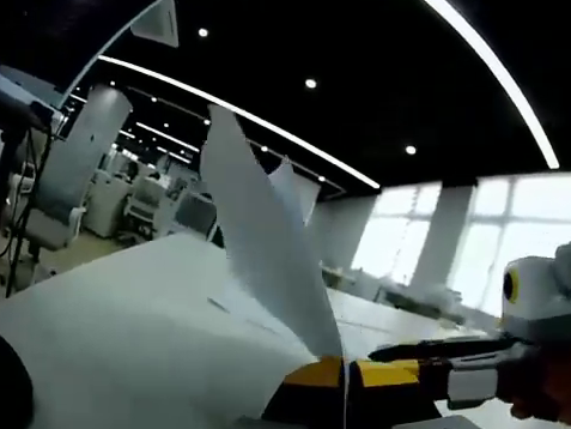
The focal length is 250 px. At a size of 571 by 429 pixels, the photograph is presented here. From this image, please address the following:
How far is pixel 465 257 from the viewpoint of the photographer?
2480 millimetres

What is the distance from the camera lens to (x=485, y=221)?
2398 millimetres

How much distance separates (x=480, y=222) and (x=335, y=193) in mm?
4215

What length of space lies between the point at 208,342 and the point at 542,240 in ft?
9.75

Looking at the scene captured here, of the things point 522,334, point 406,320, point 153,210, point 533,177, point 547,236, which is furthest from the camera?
point 153,210

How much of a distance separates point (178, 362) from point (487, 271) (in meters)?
3.06

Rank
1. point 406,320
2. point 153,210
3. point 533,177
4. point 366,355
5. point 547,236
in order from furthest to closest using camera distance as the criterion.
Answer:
point 153,210
point 533,177
point 547,236
point 406,320
point 366,355

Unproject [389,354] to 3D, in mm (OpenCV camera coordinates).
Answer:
(87, 122, 182)

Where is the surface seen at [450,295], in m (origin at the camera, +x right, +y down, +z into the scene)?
(1.699, 0.834, 2.117)

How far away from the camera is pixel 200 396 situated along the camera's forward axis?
0.14m

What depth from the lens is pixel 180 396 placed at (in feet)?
0.41

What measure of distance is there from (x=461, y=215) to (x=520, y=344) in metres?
3.46

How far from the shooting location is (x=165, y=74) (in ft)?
11.99

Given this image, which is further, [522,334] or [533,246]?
[533,246]

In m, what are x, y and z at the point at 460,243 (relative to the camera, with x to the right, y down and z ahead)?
(2.200, 0.338, 2.629)

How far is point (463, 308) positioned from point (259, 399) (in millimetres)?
2976

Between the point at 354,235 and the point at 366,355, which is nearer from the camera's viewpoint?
the point at 366,355

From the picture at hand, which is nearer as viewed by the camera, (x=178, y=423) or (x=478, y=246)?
(x=178, y=423)

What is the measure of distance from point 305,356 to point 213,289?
0.699ft

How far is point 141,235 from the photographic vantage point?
323.7cm

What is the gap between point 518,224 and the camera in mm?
1908

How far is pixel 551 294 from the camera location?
0.302 ft

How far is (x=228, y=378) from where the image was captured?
172mm
